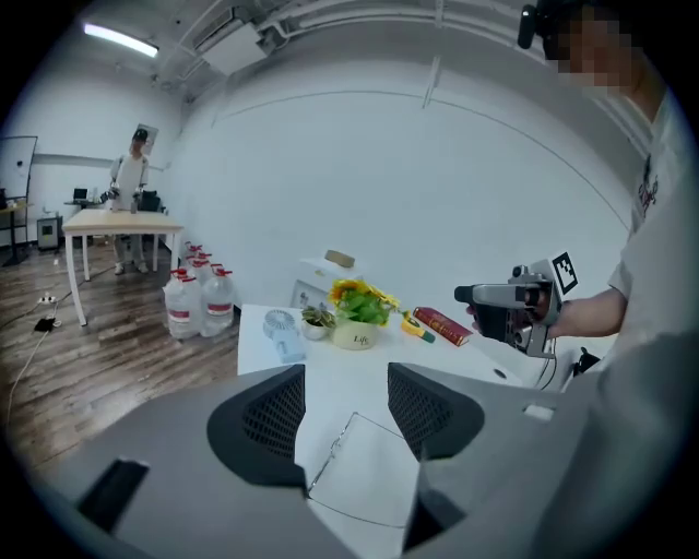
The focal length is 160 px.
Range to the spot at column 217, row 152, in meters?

1.371 meters, roughly.

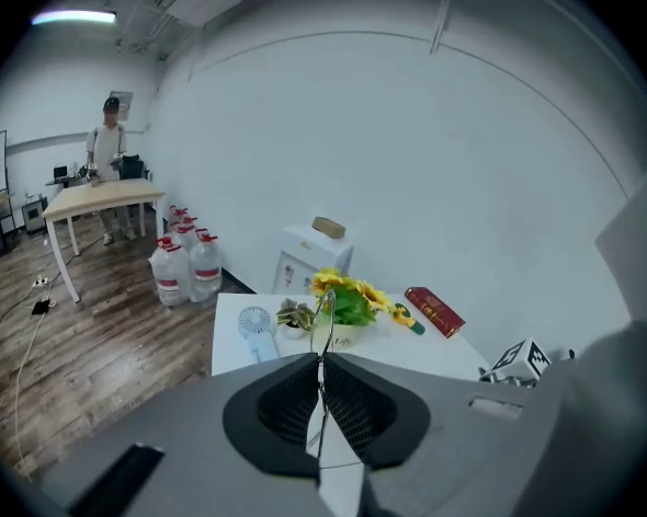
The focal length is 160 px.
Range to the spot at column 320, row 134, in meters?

0.864 meters, roughly.

